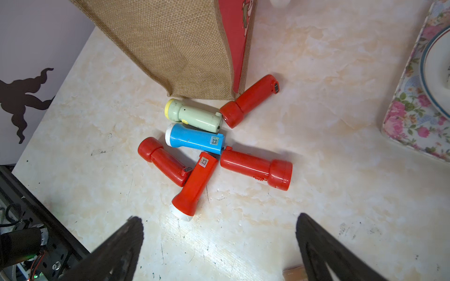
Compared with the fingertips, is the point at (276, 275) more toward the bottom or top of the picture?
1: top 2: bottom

2

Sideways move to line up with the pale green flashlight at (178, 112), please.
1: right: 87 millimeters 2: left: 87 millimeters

2

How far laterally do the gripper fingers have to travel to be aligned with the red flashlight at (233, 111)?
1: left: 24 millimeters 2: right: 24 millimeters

2

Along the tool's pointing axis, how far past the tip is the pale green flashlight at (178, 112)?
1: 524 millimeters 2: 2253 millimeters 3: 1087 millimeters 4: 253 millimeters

4

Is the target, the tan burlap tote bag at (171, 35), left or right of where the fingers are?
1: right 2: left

2

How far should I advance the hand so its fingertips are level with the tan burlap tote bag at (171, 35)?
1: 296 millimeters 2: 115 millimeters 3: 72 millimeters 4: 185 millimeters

4

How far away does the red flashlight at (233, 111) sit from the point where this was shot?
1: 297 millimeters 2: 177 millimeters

1

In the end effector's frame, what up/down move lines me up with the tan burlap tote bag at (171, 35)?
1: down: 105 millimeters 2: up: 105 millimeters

2

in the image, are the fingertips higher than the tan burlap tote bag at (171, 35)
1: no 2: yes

1

